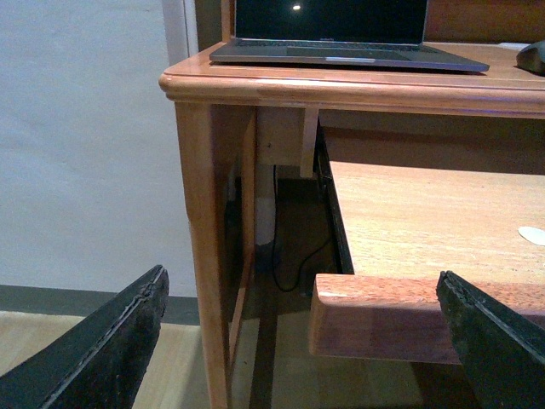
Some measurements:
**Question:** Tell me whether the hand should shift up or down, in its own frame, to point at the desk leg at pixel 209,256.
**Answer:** down

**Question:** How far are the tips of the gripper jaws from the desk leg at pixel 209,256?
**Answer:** approximately 36.3 centimeters

